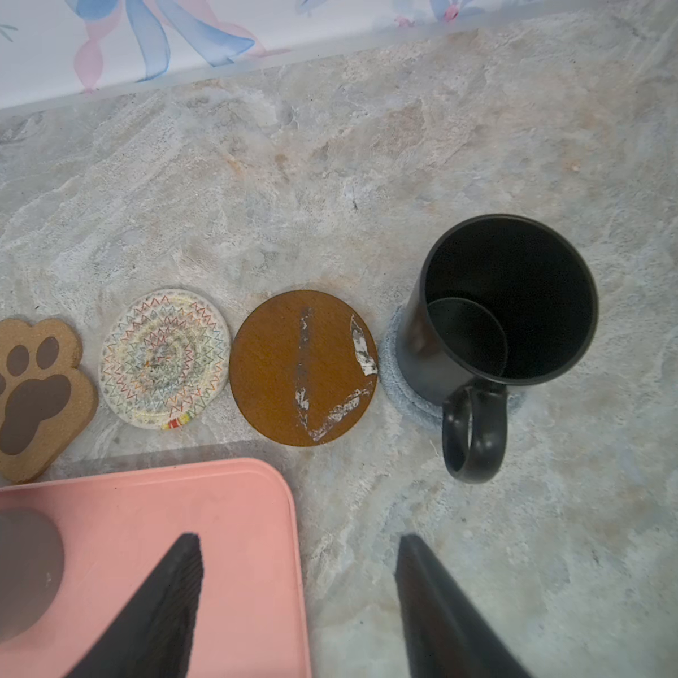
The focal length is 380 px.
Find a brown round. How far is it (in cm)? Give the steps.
Location: (302, 385)
Edge pixels: (300, 446), (306, 290)
Apparent size = √((306 − 300)² + (446 − 290)²) = 156 px
True size ≈ 10.8 cm
Distance = focal length × true size ÷ apparent size = 380 × 10.8 ÷ 156 = 26.3 cm
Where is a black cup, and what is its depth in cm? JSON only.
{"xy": [502, 309], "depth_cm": 25.5}
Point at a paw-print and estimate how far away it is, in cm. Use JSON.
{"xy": [27, 405], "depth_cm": 29.9}
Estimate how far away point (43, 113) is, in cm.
39.0
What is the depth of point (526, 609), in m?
0.231
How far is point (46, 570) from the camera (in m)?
0.253
